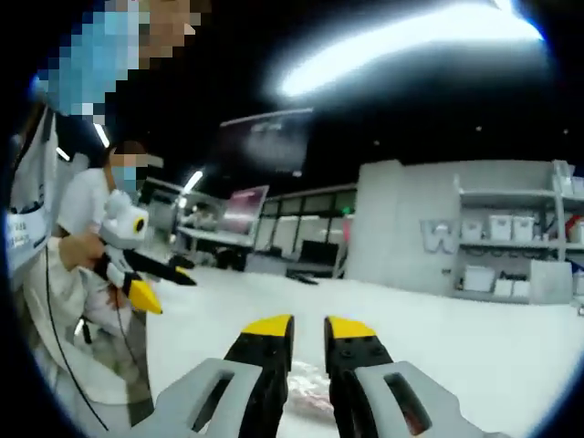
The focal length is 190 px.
[request] What's the camera depth reading for the spot at pixel (258, 276) in m? Number only.
[reply] 0.83
[request] Quick sanity check: the spot at pixel (380, 233) more than 6.3 m out from the camera? True or false?
[reply] false
[request] Is the spot at pixel (358, 328) more remote from the camera than the spot at pixel (330, 238)? True or false?
[reply] false
[request] Distance between the spot at pixel (330, 238) and the spot at pixel (433, 257) please
Report lengths in m. Number only.
[reply] 2.34
[request] Which would the camera see as farther away: the spot at pixel (186, 275) or the spot at pixel (433, 257)?
[reply] spot at pixel (433, 257)
[request] Distance of the spot at pixel (380, 233) relative to the spot at pixel (186, 275) in m? Number only.
[reply] 2.94
[request] How far do you reckon the spot at pixel (258, 276) is from the spot at pixel (358, 328) in m? Number only.
[reply] 0.79
[request] Work out how far the spot at pixel (392, 108) is from the camera's viewpoint. Report lengths in m. Number only.
[reply] 2.03
